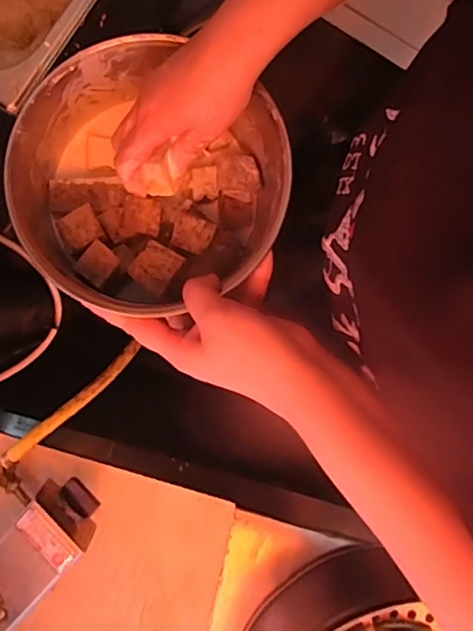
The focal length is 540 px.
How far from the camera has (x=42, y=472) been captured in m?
0.751

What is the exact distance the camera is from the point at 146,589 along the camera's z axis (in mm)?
804

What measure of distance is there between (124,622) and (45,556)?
16.7 cm

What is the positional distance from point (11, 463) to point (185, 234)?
0.459 metres

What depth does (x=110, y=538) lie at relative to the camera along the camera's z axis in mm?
787

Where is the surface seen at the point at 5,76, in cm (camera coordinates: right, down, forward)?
(-18.7, -19.4, 38.7)

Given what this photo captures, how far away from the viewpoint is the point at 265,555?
0.844 m

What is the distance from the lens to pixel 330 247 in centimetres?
35.4

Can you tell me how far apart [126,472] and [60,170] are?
0.461 meters

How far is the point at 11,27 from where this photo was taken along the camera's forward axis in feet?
1.463

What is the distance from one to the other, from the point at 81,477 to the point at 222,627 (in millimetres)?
260

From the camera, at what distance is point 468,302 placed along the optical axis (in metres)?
0.231

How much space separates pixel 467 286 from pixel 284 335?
0.471 feet

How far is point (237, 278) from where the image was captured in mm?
391

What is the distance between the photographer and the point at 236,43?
0.327 metres

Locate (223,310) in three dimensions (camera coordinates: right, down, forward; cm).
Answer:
(-1.0, -0.8, 35.0)

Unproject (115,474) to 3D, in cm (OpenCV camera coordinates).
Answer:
(-16.9, 19.8, 78.1)

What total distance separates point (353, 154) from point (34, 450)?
1.985ft
